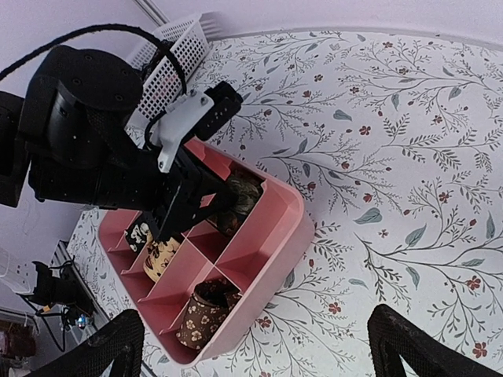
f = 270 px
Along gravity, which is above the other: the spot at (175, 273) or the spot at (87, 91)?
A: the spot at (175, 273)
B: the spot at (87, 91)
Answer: B
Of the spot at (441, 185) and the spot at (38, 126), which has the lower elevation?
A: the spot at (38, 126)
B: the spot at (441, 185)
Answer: B
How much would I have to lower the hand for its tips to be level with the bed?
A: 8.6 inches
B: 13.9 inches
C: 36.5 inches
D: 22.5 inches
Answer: A
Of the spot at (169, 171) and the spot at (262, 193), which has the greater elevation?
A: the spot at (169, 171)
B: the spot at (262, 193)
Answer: A
